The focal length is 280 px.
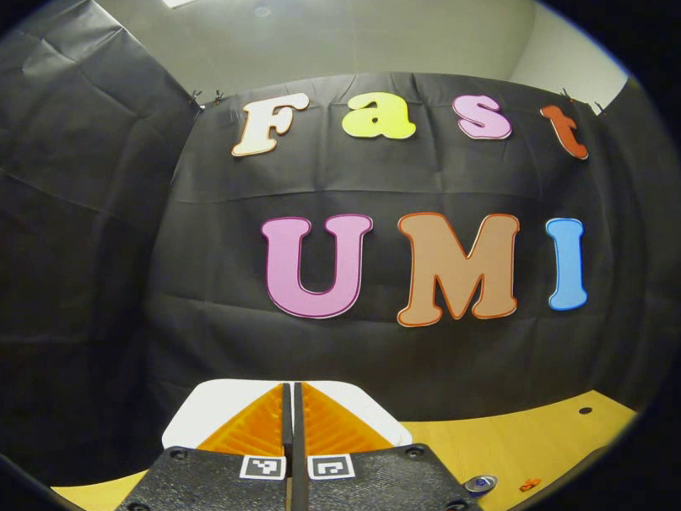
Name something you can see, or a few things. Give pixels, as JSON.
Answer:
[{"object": "pop can", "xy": [480, 483]}, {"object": "small orange crumpled paper", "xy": [528, 483]}, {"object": "garbage bin", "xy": [214, 410]}]

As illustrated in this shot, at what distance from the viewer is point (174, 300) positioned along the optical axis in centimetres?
70.6

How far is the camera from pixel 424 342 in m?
0.601

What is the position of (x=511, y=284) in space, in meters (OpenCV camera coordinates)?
(0.443, 0.080, 0.580)

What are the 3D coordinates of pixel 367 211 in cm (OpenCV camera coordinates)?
(7.1, -12.6, 67.1)

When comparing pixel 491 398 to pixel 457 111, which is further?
pixel 457 111

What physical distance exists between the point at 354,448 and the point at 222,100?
1277 millimetres

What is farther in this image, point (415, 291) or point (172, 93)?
point (172, 93)

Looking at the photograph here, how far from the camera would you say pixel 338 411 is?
109 millimetres

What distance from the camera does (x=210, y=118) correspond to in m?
0.867

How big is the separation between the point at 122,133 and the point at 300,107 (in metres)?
0.597

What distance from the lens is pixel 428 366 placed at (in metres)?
0.594

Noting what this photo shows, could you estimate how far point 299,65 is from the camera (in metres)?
1.304

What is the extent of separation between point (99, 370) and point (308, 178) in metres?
0.862

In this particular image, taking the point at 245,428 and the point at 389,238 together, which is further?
the point at 389,238

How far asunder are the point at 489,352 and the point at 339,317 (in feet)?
1.361

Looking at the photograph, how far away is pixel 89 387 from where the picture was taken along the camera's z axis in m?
0.375

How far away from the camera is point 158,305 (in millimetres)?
696
